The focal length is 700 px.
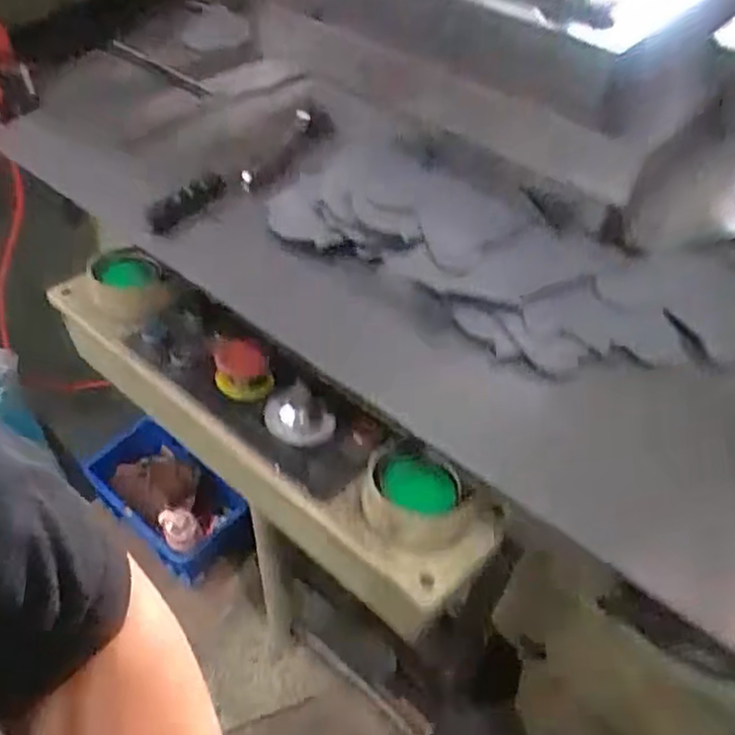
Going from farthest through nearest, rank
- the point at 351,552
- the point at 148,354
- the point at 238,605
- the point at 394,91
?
the point at 238,605 > the point at 394,91 > the point at 148,354 > the point at 351,552

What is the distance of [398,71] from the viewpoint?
0.803 meters

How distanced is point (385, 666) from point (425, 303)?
80.3 centimetres

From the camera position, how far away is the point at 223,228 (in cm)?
77.2

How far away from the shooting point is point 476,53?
74.7cm

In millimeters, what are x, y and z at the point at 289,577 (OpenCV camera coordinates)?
(-147, 392, 1275)

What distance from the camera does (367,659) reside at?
123.1 centimetres

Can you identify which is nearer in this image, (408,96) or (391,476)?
(391,476)

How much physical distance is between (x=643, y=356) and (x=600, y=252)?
0.388 ft

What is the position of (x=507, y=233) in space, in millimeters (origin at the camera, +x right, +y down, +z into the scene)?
(128, -124, 708)

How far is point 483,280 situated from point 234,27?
0.667m

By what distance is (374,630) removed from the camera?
1.245m

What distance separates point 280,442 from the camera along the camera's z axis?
2.225ft

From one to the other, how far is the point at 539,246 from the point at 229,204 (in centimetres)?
33.5

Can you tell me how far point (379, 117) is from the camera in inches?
33.95

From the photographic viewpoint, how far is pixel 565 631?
933mm

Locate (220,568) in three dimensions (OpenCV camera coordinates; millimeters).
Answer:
(-293, 400, 1344)

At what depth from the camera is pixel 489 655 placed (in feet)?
3.937

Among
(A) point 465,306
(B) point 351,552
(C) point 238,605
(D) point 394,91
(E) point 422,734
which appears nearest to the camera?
(B) point 351,552

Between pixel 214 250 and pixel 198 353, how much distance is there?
114 millimetres

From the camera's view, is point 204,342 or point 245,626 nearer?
point 204,342

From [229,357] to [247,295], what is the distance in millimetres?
68
